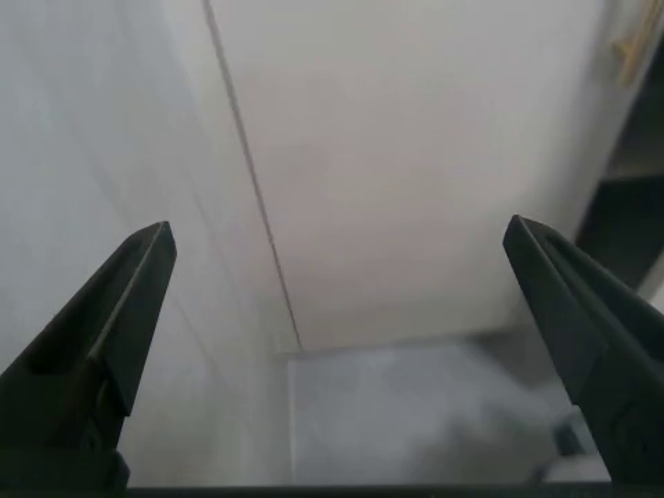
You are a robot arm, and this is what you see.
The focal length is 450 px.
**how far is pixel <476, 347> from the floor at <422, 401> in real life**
15.0 centimetres

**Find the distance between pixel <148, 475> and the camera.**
25.2 centimetres

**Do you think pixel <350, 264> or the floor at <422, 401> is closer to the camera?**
pixel <350, 264>

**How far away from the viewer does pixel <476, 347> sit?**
84.9 centimetres

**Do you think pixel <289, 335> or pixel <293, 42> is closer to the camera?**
pixel <293, 42>

